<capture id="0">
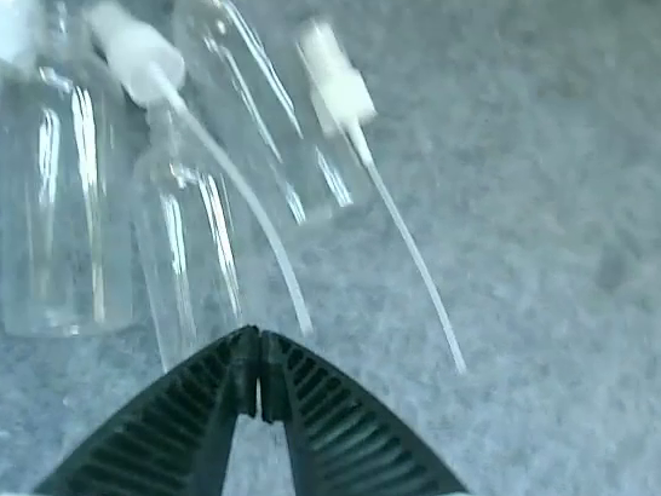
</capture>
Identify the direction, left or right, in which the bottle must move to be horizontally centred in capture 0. Right
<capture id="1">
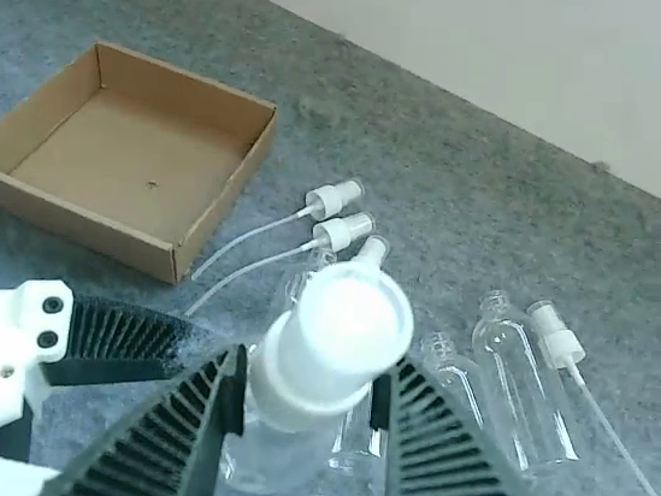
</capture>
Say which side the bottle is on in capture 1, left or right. Right
